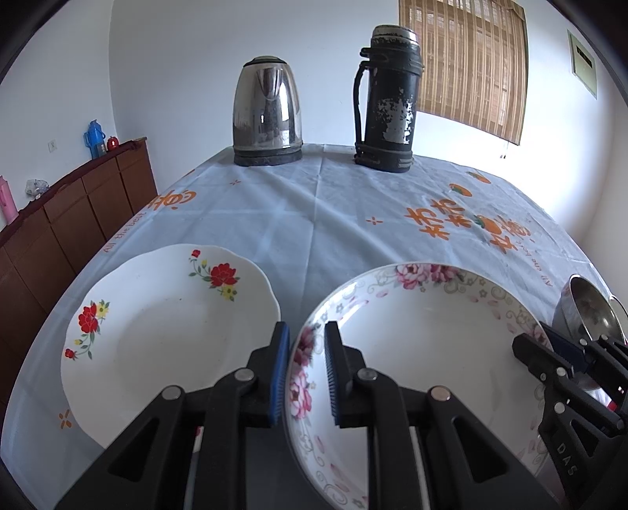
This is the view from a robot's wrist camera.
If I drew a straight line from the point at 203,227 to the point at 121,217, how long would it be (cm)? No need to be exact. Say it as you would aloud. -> one hundred ninety-nine centimetres
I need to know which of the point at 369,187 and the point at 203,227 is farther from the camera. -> the point at 369,187
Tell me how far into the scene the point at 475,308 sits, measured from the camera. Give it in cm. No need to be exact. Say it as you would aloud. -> fifteen centimetres
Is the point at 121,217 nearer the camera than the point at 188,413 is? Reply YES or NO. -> NO
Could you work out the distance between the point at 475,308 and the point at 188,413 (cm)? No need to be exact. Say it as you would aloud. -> nineteen centimetres
